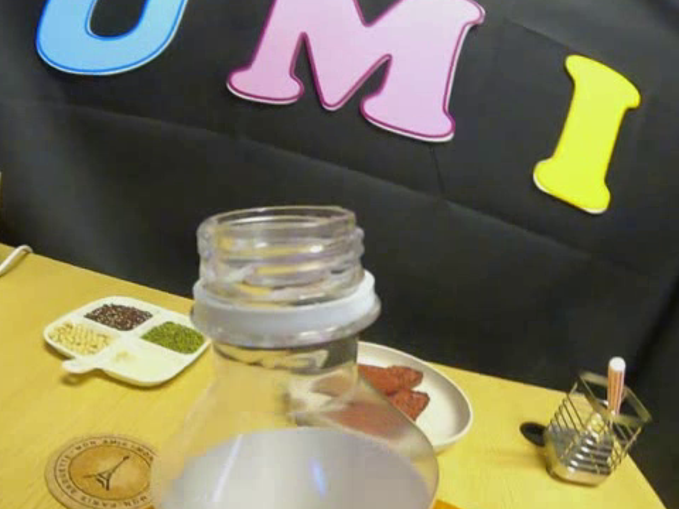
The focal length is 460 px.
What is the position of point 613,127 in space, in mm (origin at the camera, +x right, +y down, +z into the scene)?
(456, -255, 653)

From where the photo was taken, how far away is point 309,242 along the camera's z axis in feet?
0.265

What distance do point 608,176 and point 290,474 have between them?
2.538 feet

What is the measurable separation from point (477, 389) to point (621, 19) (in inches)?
30.71

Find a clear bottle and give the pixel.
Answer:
(297, 457)

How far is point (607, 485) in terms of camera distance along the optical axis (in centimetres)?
35.0

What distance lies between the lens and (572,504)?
31.6 cm

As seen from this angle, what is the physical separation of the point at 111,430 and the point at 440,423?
11.44 inches

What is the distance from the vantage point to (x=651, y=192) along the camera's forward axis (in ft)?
2.217

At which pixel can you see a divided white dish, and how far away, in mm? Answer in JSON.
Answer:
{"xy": [128, 338], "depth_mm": 421}

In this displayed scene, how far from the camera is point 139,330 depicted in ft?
1.470

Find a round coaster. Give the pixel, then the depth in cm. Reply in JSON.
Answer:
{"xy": [103, 475], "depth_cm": 23.4}

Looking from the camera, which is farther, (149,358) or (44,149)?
(44,149)

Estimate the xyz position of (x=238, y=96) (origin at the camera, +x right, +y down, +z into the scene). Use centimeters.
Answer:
(-14.2, -26.7, 63.0)

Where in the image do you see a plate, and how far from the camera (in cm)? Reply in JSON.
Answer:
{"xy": [443, 405], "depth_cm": 43.8}

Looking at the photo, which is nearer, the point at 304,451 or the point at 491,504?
the point at 304,451

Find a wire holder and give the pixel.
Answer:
(592,436)

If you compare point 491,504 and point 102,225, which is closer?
point 491,504

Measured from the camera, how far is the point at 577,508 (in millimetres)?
309

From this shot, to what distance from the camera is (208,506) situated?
2.95 inches

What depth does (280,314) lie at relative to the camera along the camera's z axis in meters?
0.078

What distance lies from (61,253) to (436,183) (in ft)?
1.990
